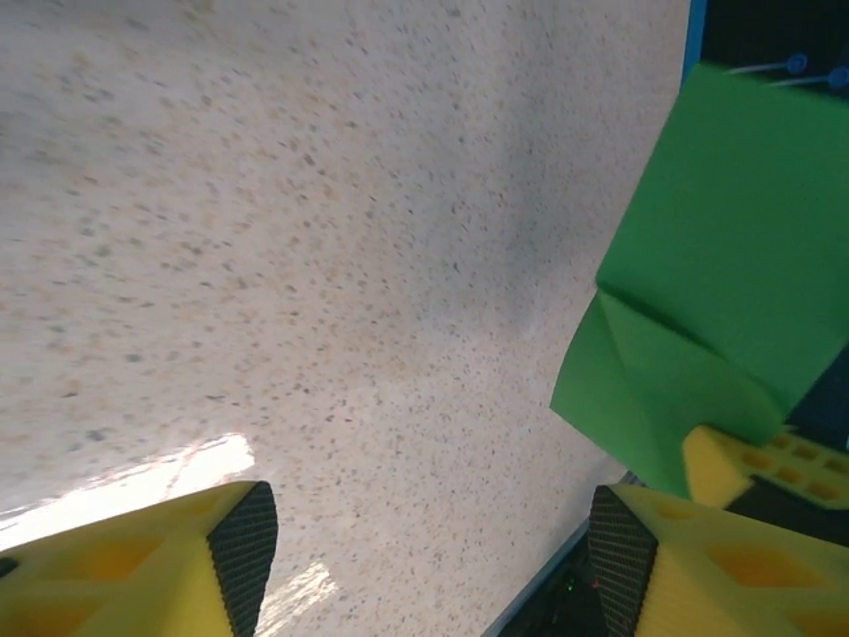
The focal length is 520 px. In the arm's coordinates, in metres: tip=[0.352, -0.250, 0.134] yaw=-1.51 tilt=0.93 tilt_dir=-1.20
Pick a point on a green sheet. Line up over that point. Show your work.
Green sheet: pixel (718, 317)
Where the gripper would land: (138, 370)
Error right in the image: about 0.177 m
Error up in the image: about 0.006 m
Image right, in the arm's axes = (cos(yaw), sin(yaw)) = (cos(-1.51), sin(-1.51)) = (0.061, -0.998)
Image up, in the arm's axes = (-sin(yaw), cos(yaw)) = (0.998, 0.061)
Move = error right * image right + error up * image up = 0.177 * (0.061, -0.998) + 0.006 * (0.998, 0.061) = (0.017, -0.176) m
New position = tip + move = (0.352, -0.250) + (0.017, -0.176) = (0.369, -0.426) m
Distance to move = sqrt(0.017^2 + (-0.176)^2) = 0.177 m
Lined up before the move (within 0.02 m)? 0.177 >= 0.02, so no
